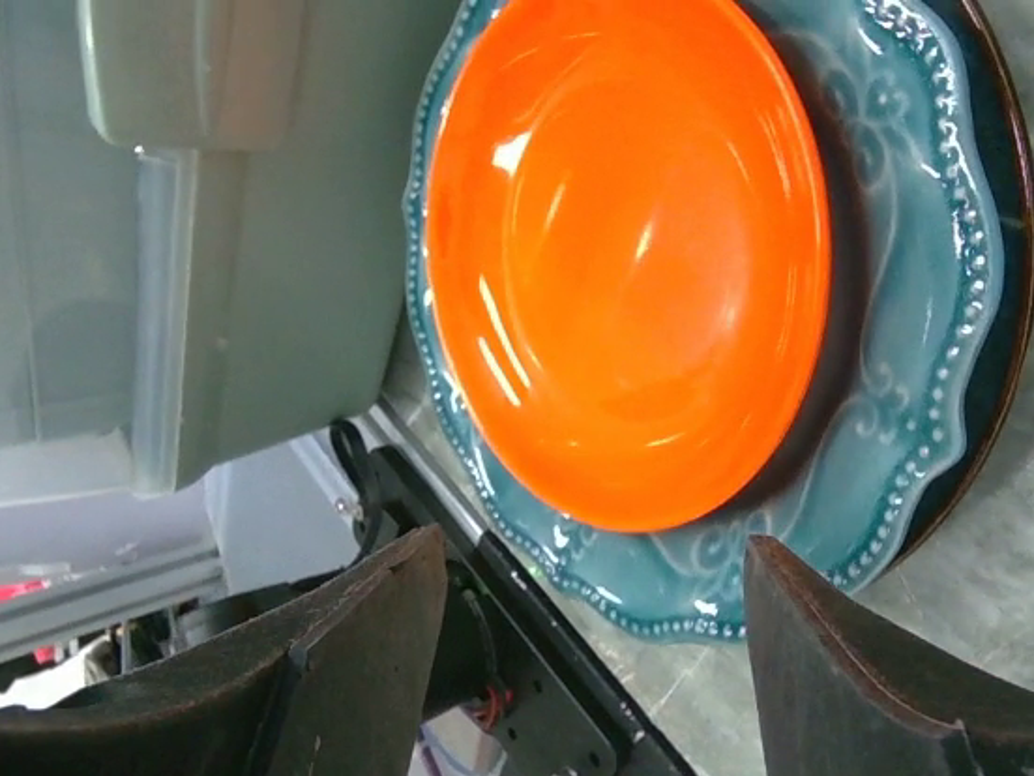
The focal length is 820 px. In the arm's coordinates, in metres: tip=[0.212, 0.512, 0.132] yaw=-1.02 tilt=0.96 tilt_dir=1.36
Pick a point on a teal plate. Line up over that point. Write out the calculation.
Teal plate: at (868, 51)
Spot straight below the gripper: (821, 464)
Offset right in the image ~ 0.008 m
Offset up in the image ~ 0.091 m
Image right, in the arm's axes = (cos(yaw), sin(yaw)) = (cos(-1.02), sin(-1.02)) = (0.523, -0.852)
Image up, in the arm's axes = (-sin(yaw), cos(yaw)) = (0.852, 0.523)
Move = offset right * image right + offset up * image up = 0.008 * (0.523, -0.852) + 0.091 * (0.852, 0.523) = (0.082, 0.041) m
New position = tip + move = (0.212, 0.512) + (0.082, 0.041) = (0.294, 0.553) m
Distance to move = sqrt(0.082**2 + 0.041**2) = 0.092 m
Already lined up (within 0.02 m)? 0.092 >= 0.02, so no
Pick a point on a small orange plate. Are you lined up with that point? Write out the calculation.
Small orange plate: at (632, 244)
Spot straight below the gripper: (821, 464)
Offset right in the image ~ -0.060 m
Offset up in the image ~ 0.051 m
Image right, in the arm's axes = (cos(yaw), sin(yaw)) = (cos(-1.02), sin(-1.02)) = (0.523, -0.852)
Image up, in the arm's axes = (-sin(yaw), cos(yaw)) = (0.852, 0.523)
Move = offset right * image right + offset up * image up = -0.060 * (0.523, -0.852) + 0.051 * (0.852, 0.523) = (0.012, 0.078) m
New position = tip + move = (0.212, 0.512) + (0.012, 0.078) = (0.224, 0.590) m
Distance to move = sqrt(0.012**2 + 0.078**2) = 0.079 m
Lined up (within 0.02 m)? 0.079 >= 0.02, so no
